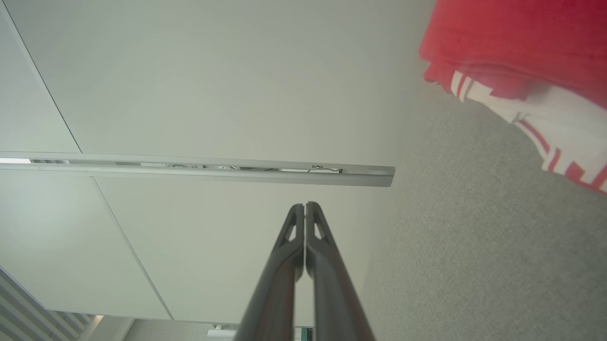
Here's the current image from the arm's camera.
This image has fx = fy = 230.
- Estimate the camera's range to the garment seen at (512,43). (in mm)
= 107
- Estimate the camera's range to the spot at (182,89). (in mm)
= 633
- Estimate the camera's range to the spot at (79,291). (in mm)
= 1249
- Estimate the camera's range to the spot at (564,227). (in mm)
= 122
